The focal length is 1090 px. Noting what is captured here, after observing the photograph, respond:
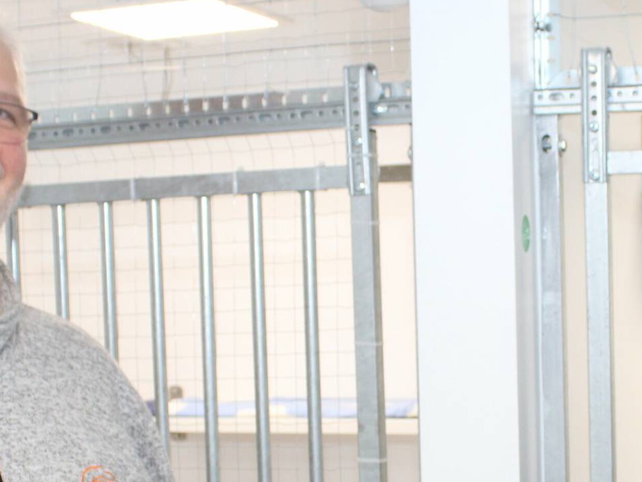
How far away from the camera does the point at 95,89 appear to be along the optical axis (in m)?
5.39

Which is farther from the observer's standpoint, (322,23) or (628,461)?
(322,23)

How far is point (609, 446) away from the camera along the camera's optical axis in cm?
215

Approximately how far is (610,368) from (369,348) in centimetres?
49

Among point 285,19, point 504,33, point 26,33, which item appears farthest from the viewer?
point 26,33

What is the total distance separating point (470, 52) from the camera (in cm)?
213

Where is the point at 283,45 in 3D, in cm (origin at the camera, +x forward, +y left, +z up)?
(541, 18, 96)

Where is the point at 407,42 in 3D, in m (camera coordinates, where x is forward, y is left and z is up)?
(3.14, -0.25, 0.57)

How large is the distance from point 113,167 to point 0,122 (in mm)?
3797

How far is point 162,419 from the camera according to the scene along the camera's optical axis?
228 cm

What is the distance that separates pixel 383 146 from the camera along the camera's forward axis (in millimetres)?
5301

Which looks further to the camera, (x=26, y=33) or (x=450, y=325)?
(x=26, y=33)

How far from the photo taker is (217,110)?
2393 millimetres

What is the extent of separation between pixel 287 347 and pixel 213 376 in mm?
3610

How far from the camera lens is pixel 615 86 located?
2.12 m

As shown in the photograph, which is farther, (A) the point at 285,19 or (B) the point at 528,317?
(A) the point at 285,19

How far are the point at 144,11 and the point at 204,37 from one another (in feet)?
4.19

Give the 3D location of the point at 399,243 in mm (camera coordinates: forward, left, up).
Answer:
(4949, -356, -9)

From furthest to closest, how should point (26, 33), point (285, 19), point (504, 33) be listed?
point (26, 33)
point (285, 19)
point (504, 33)

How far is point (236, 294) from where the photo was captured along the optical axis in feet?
18.5

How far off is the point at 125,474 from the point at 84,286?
4.15 m

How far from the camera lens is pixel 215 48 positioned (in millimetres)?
5510

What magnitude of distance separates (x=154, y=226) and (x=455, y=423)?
78 cm
